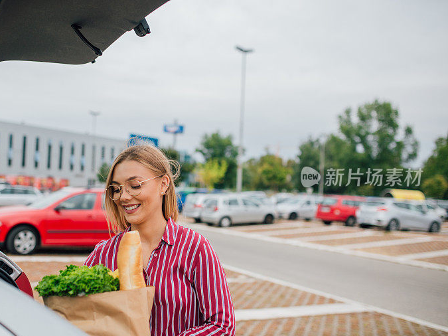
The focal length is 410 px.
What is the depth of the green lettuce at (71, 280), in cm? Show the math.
Edges: (34, 287), (119, 284)
Physical size ≈ 26.0 cm
Size in pixels = √((119 − 34)² + (287 − 284)²) = 85 px
Depth = focal length × physical size ÷ size in pixels = 410 × 26.0 ÷ 85 = 125.4 cm
